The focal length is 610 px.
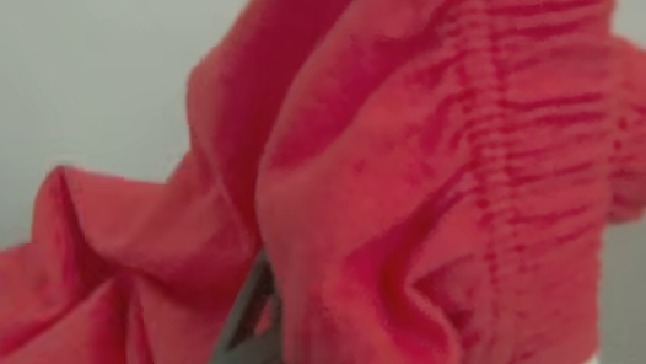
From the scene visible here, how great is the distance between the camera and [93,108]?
1.176ft

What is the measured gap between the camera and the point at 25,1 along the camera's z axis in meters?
0.308

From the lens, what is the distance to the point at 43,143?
354 mm

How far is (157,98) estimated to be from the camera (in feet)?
1.238

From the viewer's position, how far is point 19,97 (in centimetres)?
33.2

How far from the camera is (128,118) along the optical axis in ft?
1.224

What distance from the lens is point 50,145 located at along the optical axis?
35.6 centimetres

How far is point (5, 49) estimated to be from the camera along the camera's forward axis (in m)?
0.315
